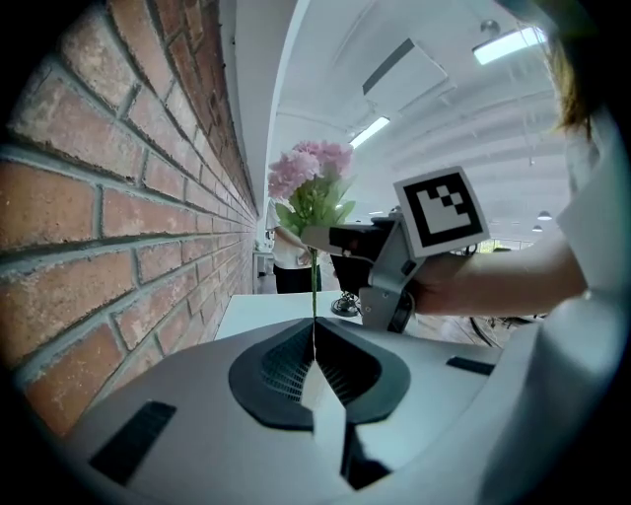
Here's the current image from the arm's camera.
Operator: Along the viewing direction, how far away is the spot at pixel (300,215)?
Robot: 19.7 centimeters
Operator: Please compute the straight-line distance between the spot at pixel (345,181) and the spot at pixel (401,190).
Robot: 10.3 centimeters
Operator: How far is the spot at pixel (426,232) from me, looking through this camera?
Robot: 9.2 centimeters
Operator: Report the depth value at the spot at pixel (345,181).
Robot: 19.1 centimeters
